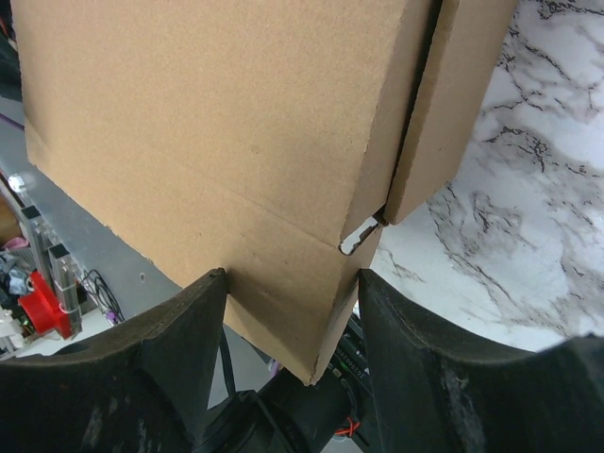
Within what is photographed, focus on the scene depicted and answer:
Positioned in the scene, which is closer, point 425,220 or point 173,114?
point 173,114

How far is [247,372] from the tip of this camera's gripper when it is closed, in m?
0.316

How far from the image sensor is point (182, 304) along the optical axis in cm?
10.4

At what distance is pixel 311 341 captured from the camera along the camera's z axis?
0.420 feet

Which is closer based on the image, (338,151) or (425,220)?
(338,151)

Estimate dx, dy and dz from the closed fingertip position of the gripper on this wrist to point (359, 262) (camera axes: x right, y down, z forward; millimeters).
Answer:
(24, -8, -22)

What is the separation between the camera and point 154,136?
6.02 inches

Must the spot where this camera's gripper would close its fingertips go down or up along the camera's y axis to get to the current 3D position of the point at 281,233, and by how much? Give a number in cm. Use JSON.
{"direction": "up", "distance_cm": 1.8}

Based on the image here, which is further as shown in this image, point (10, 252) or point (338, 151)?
point (10, 252)

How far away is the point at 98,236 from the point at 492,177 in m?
0.592

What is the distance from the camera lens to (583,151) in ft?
0.462

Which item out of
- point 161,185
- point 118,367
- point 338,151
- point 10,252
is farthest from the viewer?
point 10,252

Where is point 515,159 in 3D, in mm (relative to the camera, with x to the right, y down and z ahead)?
(90, -30, 157)

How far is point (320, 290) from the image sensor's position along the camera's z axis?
0.118 m

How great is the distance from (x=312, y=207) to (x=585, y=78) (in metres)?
0.112

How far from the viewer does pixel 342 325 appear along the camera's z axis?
5.51 inches

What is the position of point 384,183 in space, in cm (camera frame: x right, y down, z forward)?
(2.5, -1.4, 11.5)

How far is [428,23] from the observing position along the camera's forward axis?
9.3cm

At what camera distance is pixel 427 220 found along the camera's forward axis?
0.645ft

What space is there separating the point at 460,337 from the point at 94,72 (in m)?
0.187

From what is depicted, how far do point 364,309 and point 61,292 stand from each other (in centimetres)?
95.6

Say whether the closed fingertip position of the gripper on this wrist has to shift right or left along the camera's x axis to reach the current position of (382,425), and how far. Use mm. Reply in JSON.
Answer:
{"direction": "right", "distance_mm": 27}

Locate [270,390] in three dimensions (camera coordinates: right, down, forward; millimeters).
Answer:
(-25, 114, 261)

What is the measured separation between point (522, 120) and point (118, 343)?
0.533 ft

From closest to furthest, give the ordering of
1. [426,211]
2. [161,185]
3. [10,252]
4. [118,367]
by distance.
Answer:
[118,367] → [161,185] → [426,211] → [10,252]

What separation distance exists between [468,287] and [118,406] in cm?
17.9

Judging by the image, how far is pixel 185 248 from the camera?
16.1cm
